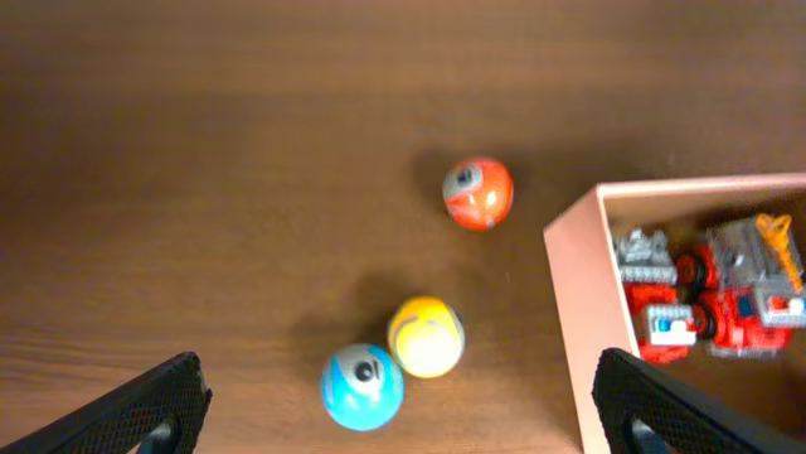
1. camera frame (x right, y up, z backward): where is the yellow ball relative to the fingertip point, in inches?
0.6, -1.6, -7.6
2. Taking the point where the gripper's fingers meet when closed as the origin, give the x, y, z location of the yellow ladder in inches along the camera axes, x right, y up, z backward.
10.9, 1.4, -8.1
